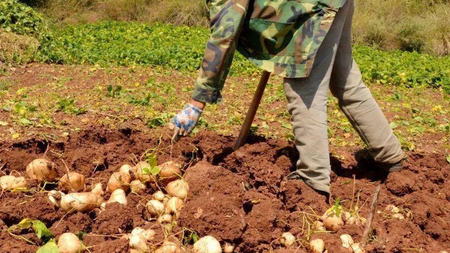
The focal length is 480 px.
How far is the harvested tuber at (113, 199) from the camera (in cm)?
316.6
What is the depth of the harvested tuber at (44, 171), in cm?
329.5
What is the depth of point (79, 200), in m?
3.082
